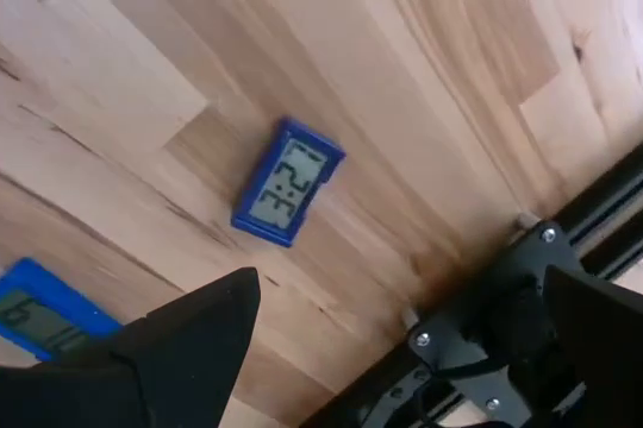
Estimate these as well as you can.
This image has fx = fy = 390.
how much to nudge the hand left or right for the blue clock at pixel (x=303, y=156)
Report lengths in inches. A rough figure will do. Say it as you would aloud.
Left: two inches.
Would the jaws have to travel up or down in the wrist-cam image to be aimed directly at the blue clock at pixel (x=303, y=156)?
Up.
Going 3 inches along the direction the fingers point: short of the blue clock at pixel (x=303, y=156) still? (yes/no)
Yes.
